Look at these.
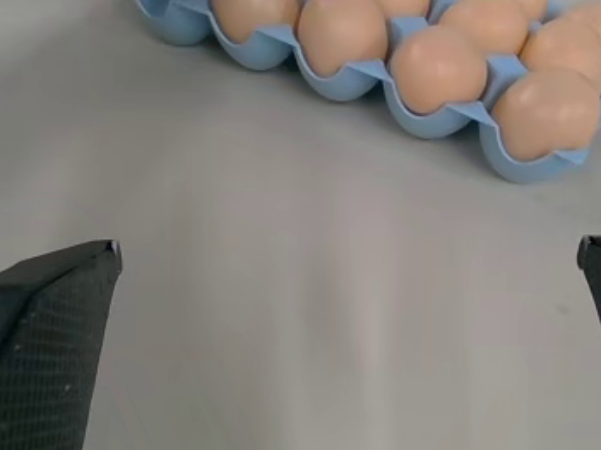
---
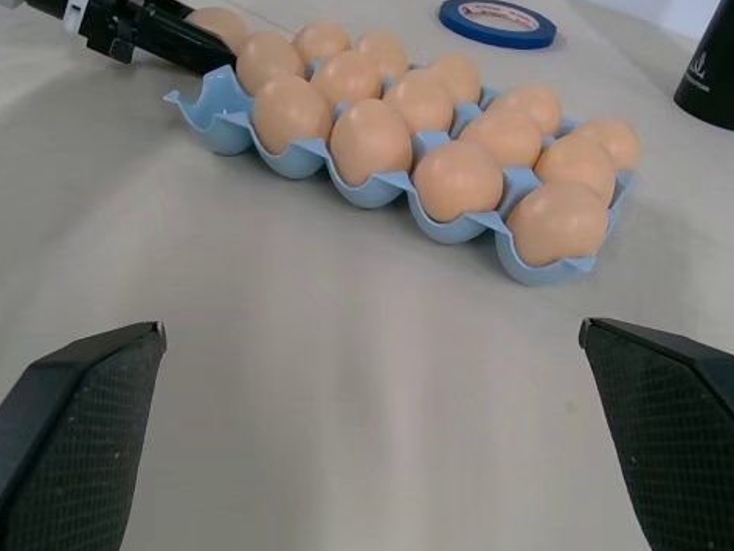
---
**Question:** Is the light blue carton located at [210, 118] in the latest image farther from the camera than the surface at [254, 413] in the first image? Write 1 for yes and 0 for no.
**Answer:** 1

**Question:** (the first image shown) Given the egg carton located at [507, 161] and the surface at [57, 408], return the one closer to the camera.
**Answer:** surface at [57, 408]

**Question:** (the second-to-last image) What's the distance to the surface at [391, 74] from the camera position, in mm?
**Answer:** 290

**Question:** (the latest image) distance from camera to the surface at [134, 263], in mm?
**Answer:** 265

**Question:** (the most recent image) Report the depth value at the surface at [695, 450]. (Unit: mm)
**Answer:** 73

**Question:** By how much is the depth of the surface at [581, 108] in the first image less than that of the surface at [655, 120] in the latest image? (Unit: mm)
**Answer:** 209

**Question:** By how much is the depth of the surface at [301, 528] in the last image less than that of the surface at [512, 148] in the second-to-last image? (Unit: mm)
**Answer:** 95

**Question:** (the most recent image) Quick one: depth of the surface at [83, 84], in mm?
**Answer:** 382

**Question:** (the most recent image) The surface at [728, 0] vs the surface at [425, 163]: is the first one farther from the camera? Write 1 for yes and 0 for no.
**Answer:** 1

